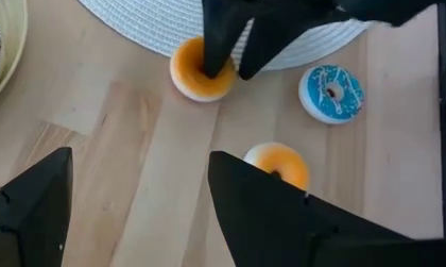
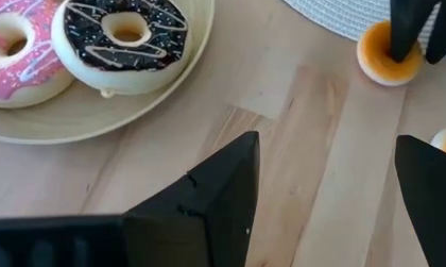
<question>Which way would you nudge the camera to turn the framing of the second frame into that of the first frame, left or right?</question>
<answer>right</answer>
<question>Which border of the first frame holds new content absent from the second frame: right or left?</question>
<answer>right</answer>
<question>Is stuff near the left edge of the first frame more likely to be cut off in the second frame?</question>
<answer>no</answer>
